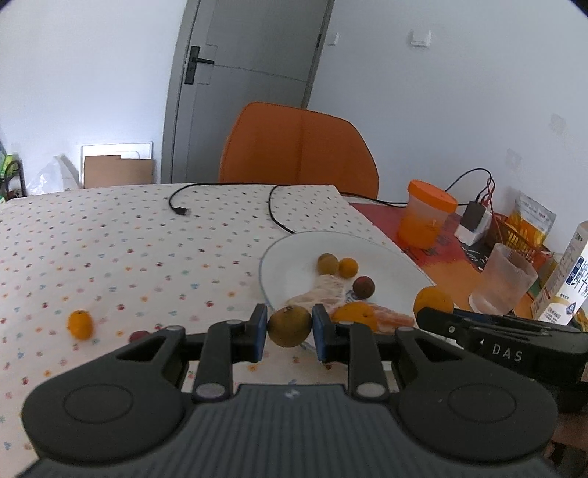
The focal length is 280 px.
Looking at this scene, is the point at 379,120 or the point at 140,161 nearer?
the point at 379,120

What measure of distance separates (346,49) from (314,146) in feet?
3.186

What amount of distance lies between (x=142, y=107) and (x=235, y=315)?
1.531m

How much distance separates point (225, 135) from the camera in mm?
1538

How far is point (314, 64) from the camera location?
1.475 meters

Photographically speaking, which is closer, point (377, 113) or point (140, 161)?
point (377, 113)

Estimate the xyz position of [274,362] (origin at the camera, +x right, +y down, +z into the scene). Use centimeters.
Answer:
(-1.5, 9.7, 21.4)

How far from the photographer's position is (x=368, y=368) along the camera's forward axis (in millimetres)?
70

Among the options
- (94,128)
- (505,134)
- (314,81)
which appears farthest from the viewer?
(314,81)

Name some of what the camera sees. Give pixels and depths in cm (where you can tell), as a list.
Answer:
- orange chair (300,147): 74.6 cm
- milk carton (568,279)
- brownish-yellow round fruit (289,325): 13.2 cm
- small orange fruit (347,267): 31.8 cm
- black cable (230,184)
- dark red fruit (364,287): 29.3 cm

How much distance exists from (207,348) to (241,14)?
1734mm

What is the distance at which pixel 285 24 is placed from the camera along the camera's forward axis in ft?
4.127

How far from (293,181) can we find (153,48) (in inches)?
48.19

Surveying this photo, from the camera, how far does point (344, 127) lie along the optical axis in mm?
769

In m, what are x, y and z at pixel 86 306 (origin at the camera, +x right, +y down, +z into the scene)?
(-0.196, 0.058, 0.203)

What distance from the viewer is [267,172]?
27.20 inches

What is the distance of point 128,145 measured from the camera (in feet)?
4.280

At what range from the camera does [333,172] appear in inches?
30.71
